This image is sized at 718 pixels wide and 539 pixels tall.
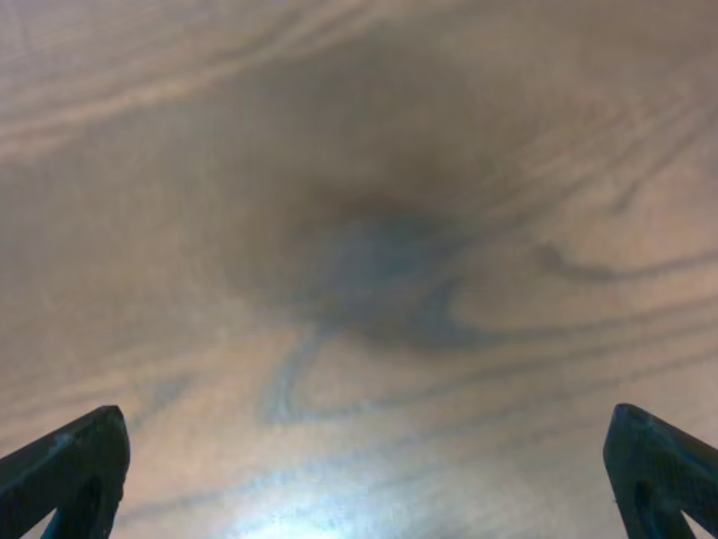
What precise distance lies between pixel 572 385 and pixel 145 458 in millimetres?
228

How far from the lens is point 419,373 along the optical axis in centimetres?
25.9

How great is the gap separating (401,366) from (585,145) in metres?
0.171

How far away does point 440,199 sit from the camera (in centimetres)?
28.5

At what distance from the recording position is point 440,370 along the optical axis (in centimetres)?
25.8

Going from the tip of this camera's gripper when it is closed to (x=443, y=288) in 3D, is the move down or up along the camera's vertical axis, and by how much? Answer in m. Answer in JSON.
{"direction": "up", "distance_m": 0.024}

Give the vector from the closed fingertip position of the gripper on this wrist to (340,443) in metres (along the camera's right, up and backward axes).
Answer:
(-0.010, -0.056, -0.157)

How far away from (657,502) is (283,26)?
0.337 m

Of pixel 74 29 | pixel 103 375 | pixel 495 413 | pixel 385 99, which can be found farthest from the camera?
pixel 74 29

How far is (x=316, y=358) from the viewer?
26.6 centimetres

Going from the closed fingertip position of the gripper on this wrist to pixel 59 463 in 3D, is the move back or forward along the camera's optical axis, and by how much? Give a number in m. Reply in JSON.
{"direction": "back", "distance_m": 0.020}

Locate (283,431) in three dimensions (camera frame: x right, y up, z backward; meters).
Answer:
(-0.040, -0.086, -0.256)

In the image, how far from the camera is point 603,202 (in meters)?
0.277

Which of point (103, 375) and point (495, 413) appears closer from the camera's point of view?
point (495, 413)

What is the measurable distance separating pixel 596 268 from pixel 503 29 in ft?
0.552

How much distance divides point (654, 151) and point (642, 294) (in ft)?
0.289

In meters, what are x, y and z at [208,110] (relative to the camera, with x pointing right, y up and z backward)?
(-0.098, 0.104, -0.315)

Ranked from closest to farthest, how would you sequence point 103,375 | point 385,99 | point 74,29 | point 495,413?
point 495,413 < point 103,375 < point 385,99 < point 74,29

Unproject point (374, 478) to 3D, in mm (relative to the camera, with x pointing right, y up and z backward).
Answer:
(8, -106, -246)

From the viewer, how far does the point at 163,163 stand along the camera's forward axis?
30.7 centimetres

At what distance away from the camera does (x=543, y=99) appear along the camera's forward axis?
0.978 feet

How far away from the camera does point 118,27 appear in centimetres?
34.0

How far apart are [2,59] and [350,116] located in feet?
0.836

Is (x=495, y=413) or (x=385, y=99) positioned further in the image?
(x=385, y=99)

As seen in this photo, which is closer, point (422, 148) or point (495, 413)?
point (495, 413)

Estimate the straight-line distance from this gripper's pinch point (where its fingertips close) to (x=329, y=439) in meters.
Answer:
0.168

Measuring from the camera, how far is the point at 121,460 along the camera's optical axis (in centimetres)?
9.4
